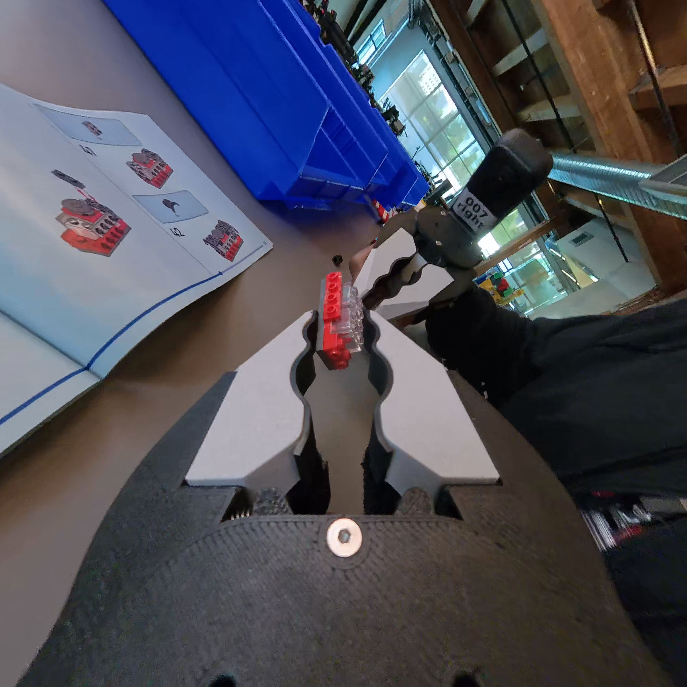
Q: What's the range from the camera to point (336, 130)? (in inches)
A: 15.7
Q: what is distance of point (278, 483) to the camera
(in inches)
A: 2.7
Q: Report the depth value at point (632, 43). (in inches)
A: 128.5
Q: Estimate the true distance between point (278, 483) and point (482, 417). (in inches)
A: 2.2
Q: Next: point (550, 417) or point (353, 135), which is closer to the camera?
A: point (550, 417)
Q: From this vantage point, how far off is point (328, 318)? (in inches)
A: 5.0
